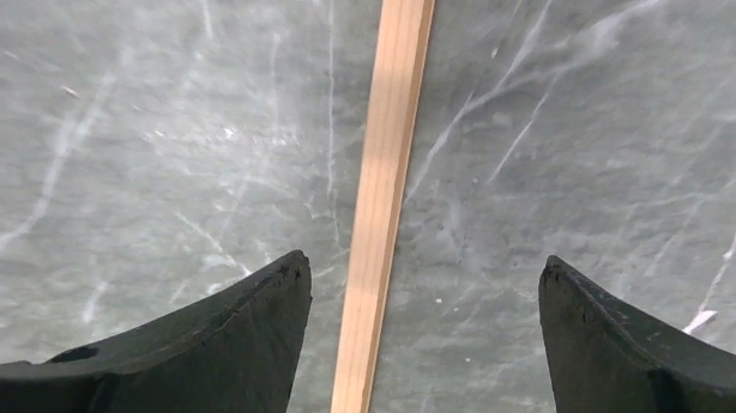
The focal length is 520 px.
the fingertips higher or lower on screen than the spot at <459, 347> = Higher.
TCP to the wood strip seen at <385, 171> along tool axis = 72 millimetres.
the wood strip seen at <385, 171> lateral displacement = 21 millimetres to the left.
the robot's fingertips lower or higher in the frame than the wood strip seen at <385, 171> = Lower.
